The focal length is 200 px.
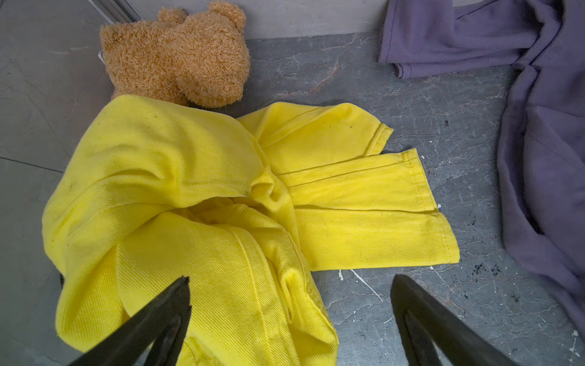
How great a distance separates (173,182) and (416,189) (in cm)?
30.5

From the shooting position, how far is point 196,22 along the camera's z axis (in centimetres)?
28.6

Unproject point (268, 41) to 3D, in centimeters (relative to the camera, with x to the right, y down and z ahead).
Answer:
(-4.5, -24.1, 39.8)

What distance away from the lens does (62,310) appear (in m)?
0.13

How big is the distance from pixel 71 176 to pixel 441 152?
1.392 ft

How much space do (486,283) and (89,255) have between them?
40.6 centimetres

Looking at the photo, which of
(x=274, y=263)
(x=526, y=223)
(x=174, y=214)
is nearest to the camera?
(x=174, y=214)

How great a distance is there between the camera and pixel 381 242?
0.921 ft

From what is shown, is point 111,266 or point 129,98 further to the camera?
point 129,98

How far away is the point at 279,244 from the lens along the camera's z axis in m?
0.22

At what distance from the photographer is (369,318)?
26.6cm

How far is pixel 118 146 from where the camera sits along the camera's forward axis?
167mm

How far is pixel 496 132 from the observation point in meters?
0.30

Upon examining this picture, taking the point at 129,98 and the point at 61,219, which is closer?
the point at 61,219

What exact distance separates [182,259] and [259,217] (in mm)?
96

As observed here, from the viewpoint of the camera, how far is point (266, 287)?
18.1 centimetres

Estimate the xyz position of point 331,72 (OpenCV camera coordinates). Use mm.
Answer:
(70, -168, 361)

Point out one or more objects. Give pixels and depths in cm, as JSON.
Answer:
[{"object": "brown teddy bear", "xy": [177, 54], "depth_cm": 28.5}, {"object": "grey floor", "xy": [348, 80], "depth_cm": 35.3}]
